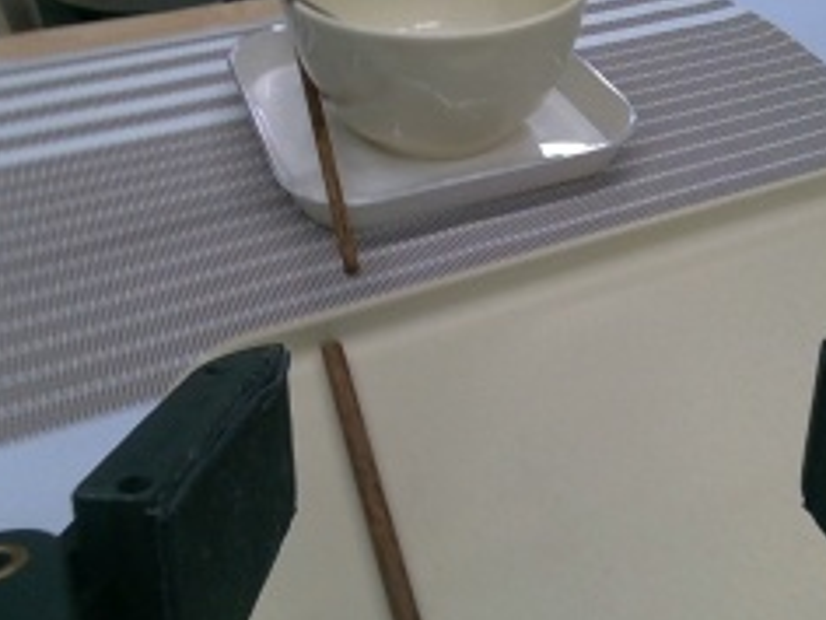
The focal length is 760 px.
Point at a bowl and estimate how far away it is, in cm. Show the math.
Location: (432, 54)
Endpoints: (295, 42), (572, 42)
Apparent size = 572 - 295 = 277 px
Physical size ≈ 10.1 cm
Depth = focal length * physical size / apparent size = 760 * 10.1 / 277 = 27.7 cm
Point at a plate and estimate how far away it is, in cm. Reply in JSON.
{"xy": [404, 190], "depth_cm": 28.1}
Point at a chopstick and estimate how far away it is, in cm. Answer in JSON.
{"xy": [341, 380], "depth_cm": 22.8}
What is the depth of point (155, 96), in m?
0.353
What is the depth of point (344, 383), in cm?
22.8
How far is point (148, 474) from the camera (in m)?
0.069
